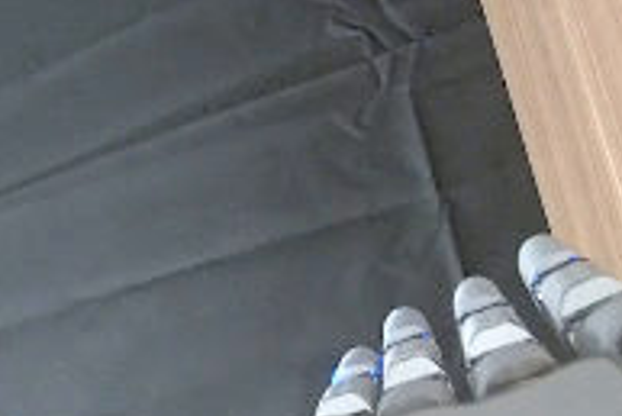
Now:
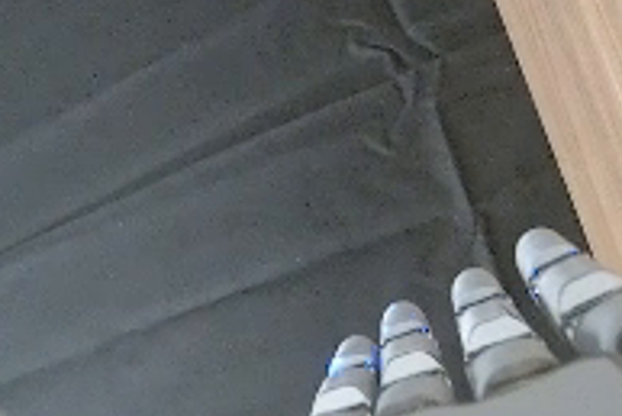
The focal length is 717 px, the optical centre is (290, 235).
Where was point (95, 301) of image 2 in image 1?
[55, 265]
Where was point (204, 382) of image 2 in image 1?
[161, 353]
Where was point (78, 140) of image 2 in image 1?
[47, 100]
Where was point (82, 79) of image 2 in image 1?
[54, 37]
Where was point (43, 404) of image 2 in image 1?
out of view
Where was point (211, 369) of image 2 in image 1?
[168, 341]
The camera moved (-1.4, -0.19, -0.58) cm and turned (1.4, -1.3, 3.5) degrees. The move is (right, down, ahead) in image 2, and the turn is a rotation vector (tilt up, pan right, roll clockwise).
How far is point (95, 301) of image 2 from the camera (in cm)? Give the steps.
Match in image 1: (55, 265)
Lens distortion: small
Without the rotation = (55, 265) rotated by (-1.4, 1.3, -3.5) degrees = (75, 296)
Disparity in x = 75 - 95 = -20 px
Pixels from centre = 75 - 290 = -215 px
Depth = (focal length × move right - pixels from centre × move ahead) / disparity = (717 × (-1.4) - (-215) × (-0.58)) / (-20) = (-1003.8 - 124.7) / (-20) = -1128.5 / (-20) = 56.4 cm
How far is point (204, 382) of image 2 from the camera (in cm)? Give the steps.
Match in image 1: (161, 353)
Lens distortion: small, but non-square pixels can throw off triangulation
Estimated depth ≈ 54.0 cm
